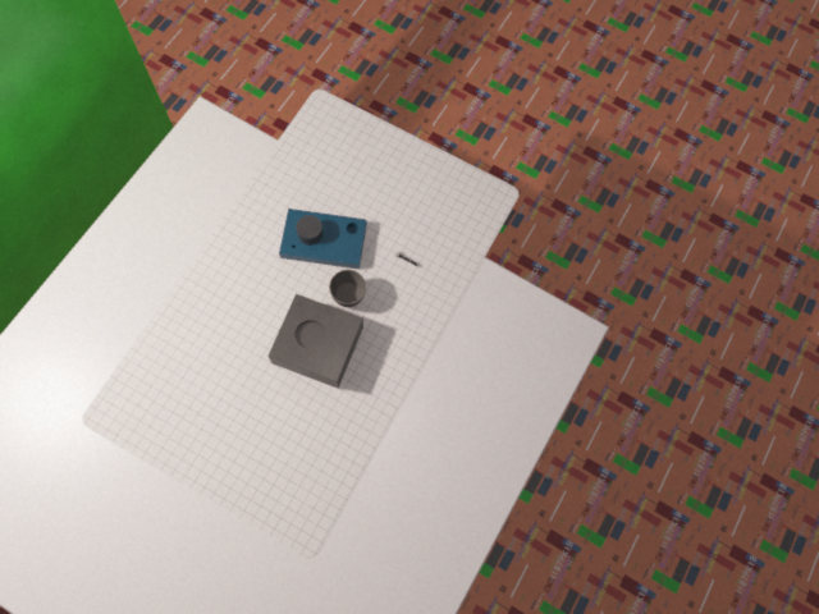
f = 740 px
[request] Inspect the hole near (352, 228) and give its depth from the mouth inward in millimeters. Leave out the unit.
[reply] 14
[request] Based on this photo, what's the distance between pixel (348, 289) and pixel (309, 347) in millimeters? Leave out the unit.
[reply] 114
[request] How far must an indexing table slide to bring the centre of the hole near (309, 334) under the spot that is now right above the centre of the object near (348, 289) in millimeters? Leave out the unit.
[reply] 88
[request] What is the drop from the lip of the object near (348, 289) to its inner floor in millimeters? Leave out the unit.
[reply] 34
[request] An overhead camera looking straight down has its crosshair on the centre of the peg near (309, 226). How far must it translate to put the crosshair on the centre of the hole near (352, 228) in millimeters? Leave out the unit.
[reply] 63
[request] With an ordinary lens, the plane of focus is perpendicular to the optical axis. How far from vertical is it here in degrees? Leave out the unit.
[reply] 71
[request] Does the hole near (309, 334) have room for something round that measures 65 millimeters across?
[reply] No.
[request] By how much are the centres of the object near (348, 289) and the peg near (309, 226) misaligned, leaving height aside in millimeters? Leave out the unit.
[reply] 107
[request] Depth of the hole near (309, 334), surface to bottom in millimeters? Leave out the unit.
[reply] 7
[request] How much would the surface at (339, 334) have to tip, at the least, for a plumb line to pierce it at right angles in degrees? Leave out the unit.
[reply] 0
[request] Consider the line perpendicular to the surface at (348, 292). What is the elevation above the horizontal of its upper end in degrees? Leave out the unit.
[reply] 90
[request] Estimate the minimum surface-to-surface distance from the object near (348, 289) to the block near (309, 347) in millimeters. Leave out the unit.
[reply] 11
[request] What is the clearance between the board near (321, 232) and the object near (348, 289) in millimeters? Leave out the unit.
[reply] 20
